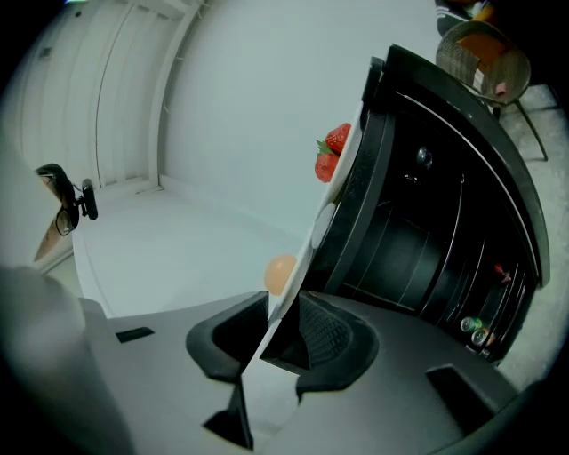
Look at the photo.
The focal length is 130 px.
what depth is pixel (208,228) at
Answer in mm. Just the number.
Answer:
926
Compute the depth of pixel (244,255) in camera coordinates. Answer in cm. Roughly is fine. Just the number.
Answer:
82
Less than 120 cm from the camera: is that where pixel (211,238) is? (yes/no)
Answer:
yes
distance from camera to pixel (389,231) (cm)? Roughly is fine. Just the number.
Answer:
35
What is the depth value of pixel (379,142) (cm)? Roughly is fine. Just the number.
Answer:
11
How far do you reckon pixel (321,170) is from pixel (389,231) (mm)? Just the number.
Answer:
366
